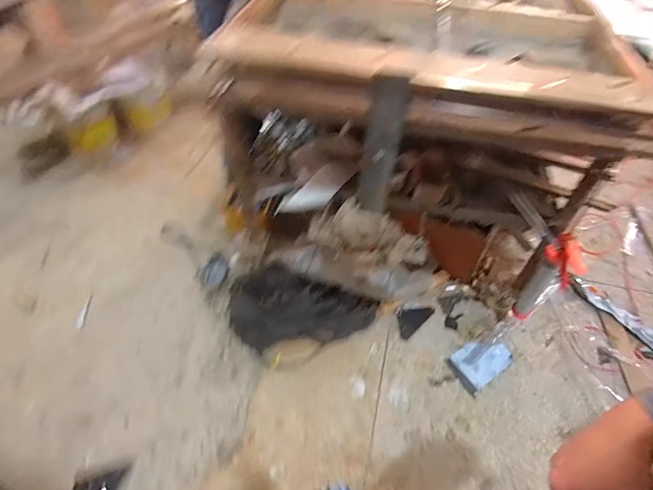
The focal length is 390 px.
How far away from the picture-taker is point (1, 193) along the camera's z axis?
2.146 m

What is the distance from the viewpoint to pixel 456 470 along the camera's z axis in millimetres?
1236

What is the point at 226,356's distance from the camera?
147.9 cm

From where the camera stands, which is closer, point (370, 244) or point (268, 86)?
point (268, 86)

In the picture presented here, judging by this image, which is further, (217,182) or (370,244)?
(217,182)

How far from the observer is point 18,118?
74.61 inches

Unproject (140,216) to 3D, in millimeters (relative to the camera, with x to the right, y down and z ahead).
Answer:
(-885, -136, 1952)

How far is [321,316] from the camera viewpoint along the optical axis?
1613mm

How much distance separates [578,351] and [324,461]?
1.075m

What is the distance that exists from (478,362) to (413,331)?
26.7cm

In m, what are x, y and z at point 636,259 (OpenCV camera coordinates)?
(1.600, 0.077, 1.894)

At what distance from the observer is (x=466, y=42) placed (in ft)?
3.995

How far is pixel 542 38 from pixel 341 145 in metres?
0.694

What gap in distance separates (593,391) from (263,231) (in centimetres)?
143.8

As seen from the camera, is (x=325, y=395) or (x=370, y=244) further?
(x=325, y=395)

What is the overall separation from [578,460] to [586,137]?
80.6cm

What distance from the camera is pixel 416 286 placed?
5.501 feet

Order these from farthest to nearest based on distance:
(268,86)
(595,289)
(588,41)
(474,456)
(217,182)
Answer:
(217,182)
(595,289)
(474,456)
(588,41)
(268,86)

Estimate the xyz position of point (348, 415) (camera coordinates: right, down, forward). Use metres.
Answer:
(0.081, 0.590, 1.349)

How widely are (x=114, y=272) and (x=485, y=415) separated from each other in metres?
1.580

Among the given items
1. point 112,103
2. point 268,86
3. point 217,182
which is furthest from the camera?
point 112,103

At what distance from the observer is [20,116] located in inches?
75.36

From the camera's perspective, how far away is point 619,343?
5.027ft
